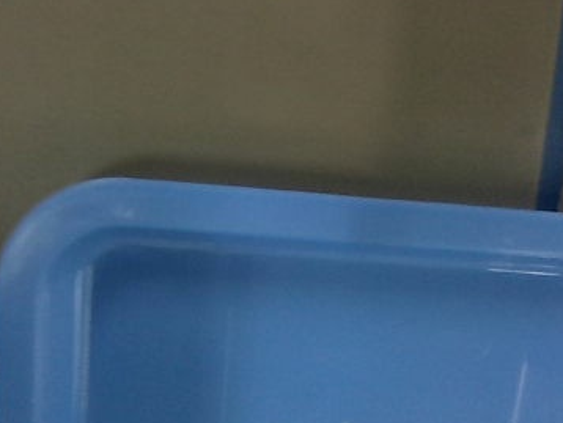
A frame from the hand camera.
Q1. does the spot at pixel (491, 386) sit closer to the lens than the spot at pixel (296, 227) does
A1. no

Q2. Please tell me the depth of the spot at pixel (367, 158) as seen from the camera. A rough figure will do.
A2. approx. 26 centimetres

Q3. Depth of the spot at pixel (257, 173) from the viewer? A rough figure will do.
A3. approx. 26 centimetres

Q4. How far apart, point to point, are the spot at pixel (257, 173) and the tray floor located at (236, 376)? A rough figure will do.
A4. approx. 7 centimetres

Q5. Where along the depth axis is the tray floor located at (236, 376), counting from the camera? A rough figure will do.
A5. approx. 26 centimetres

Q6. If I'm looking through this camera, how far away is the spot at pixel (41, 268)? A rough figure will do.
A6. approx. 24 centimetres

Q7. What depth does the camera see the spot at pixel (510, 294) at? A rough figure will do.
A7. approx. 28 centimetres

